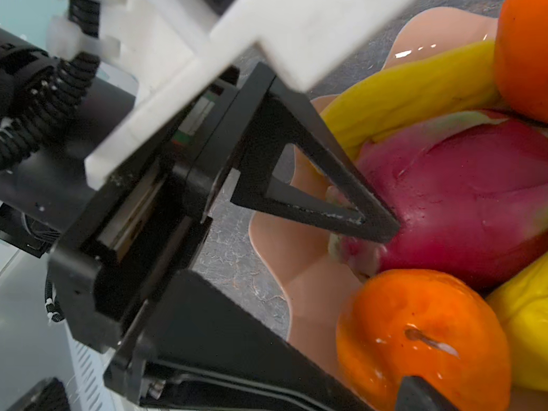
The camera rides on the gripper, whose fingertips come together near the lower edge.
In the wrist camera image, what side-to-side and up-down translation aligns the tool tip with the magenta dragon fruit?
10.9 cm right, 2.7 cm up.
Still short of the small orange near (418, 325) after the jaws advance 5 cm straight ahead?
No.
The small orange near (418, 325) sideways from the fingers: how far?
7.1 cm right.
